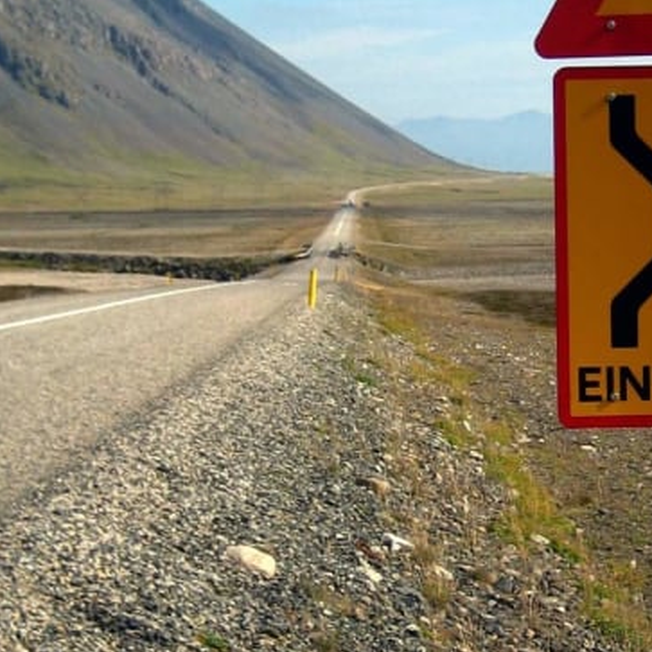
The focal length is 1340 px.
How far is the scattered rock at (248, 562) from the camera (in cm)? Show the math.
Opposite edges: (227, 547), (278, 572)
Real size ≈ 32.9 cm
Size in the image = √((278 − 227)² + (572 − 547)²) = 57 px
Distance from the camera = focal length × real size ÷ size in the image = 1340 × 32.9 ÷ 57 = 773.4 cm
